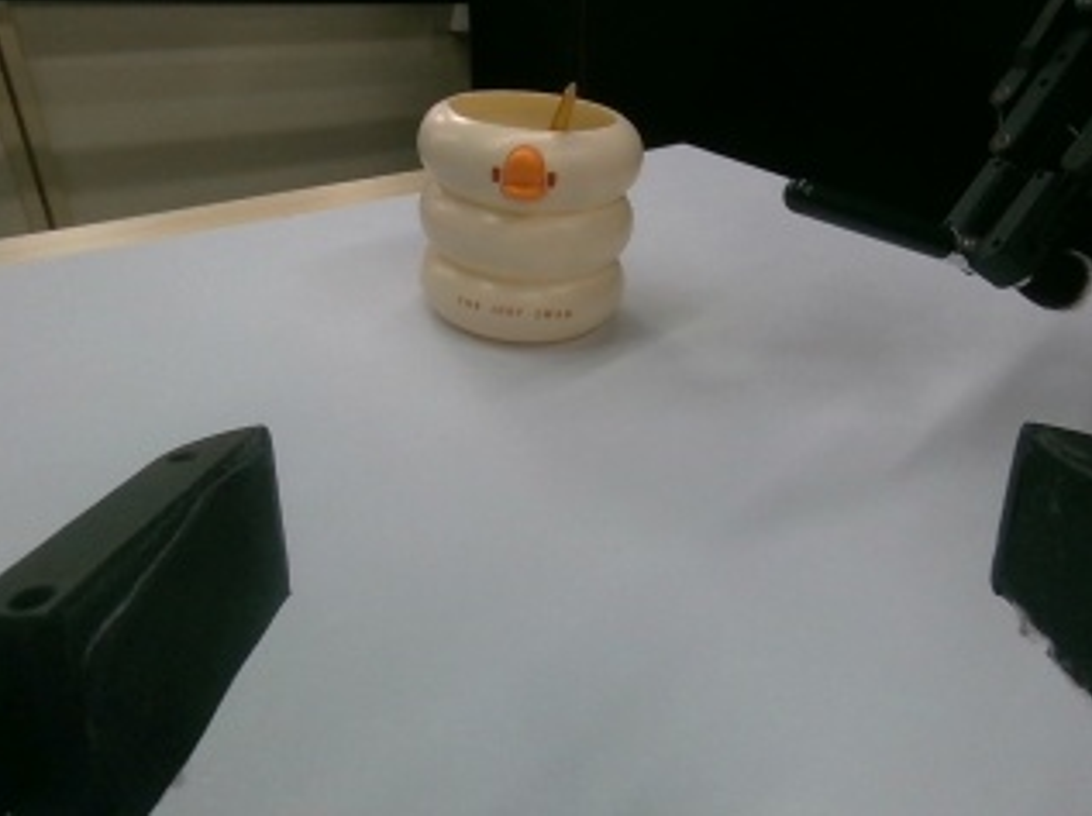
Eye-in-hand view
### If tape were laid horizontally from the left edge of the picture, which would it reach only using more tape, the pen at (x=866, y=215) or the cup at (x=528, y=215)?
The pen.

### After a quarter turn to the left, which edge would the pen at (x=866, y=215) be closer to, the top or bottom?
Top.

